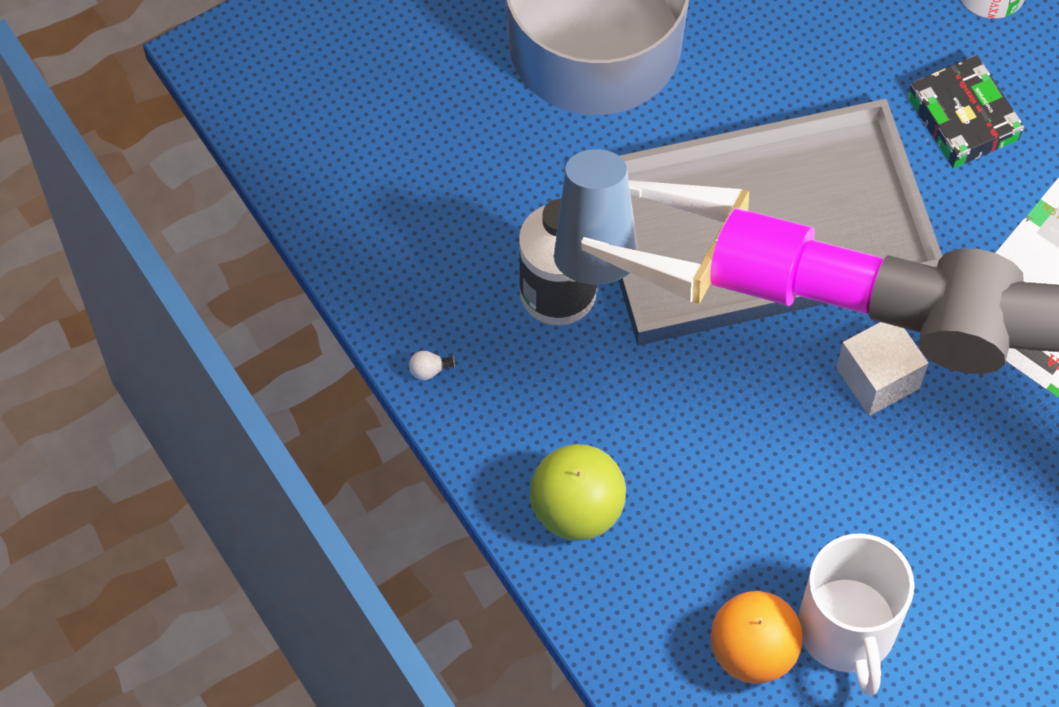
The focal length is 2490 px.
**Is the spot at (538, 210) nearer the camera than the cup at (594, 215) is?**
No.

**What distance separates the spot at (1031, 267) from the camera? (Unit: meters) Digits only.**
2.26

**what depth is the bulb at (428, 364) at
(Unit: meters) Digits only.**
2.19

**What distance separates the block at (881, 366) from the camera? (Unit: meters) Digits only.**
2.16

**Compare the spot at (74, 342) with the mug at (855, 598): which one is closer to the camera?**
mug at (855, 598)

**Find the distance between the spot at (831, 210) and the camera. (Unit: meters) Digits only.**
2.28

